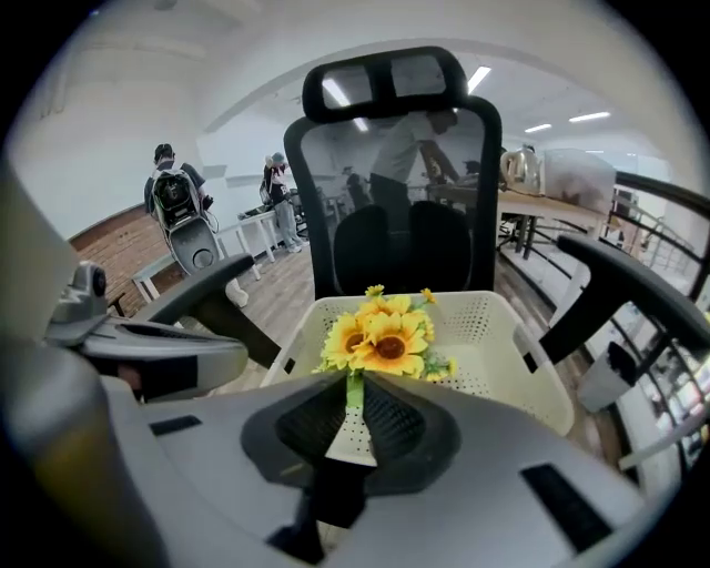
Measured point to point, the surface at (328,199) and the black office chair at (399,168) are 17.8 cm apart.
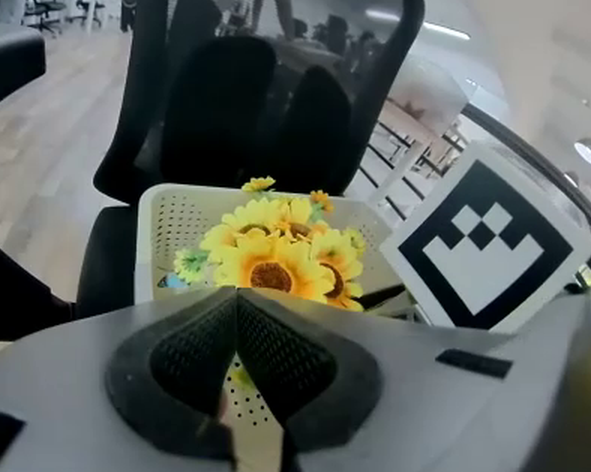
Measured point to point, the flowers at (276,255) and the surface at (87,87) are 203.5 cm apart.
